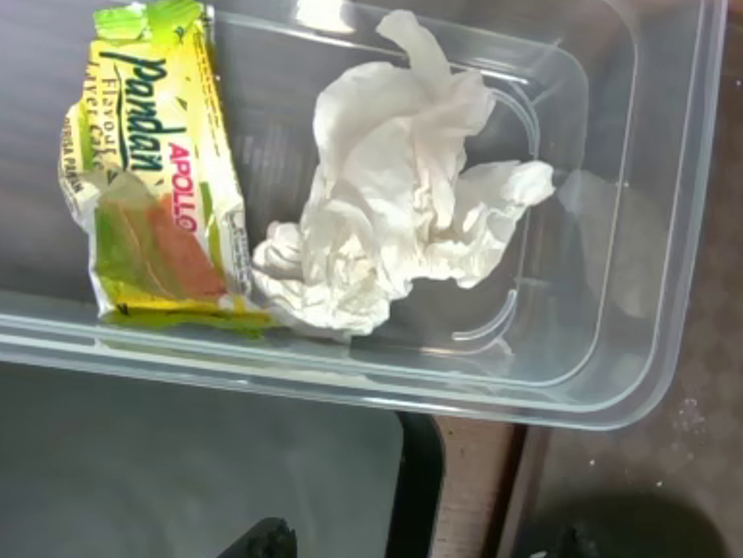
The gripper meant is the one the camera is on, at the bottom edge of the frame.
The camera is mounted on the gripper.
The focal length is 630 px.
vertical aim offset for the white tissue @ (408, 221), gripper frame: up by 1.5 cm
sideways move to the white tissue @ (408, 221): left by 0.5 cm
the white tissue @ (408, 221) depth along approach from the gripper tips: 12.8 cm
